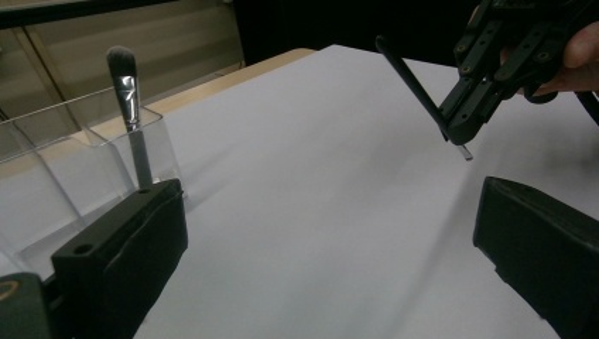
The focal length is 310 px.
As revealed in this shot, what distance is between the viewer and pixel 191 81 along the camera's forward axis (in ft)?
5.584

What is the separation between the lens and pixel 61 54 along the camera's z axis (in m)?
1.187

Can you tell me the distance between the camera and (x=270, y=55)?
1.514 m

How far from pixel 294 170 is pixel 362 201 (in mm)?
81

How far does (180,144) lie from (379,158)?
0.237 meters

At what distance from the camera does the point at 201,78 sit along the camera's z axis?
68.69 inches

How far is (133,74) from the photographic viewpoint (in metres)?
0.254

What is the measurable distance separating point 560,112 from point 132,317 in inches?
20.38

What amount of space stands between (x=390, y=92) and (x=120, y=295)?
0.469 m

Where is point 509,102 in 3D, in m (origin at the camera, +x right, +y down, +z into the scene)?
(0.296, -0.095, 0.430)

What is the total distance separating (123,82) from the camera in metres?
0.250

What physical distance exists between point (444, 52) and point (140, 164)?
40.00 inches

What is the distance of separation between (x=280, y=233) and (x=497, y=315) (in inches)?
6.34

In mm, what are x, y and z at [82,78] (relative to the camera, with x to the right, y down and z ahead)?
(-909, -381, 1271)

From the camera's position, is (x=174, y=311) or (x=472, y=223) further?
(x=472, y=223)

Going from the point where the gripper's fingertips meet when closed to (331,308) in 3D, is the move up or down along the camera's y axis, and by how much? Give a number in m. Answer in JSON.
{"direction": "down", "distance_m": 0.085}

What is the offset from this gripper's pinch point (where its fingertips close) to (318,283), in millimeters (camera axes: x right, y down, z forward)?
(4, 74, 105)

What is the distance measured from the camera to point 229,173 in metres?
0.324

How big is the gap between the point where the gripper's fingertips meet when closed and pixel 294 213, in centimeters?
16.4

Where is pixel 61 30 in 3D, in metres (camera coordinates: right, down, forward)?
(-0.915, -0.534, 1.166)

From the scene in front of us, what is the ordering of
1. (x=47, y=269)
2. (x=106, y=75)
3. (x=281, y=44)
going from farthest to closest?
(x=281, y=44) → (x=106, y=75) → (x=47, y=269)

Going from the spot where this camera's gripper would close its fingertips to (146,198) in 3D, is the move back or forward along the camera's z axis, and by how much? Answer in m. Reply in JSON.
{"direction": "back", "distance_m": 0.038}

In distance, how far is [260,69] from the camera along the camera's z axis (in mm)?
629

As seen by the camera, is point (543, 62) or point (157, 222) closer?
point (157, 222)

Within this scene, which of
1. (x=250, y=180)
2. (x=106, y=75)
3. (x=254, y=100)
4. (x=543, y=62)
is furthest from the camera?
(x=106, y=75)

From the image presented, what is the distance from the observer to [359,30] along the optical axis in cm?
117.9

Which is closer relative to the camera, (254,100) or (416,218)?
(416,218)
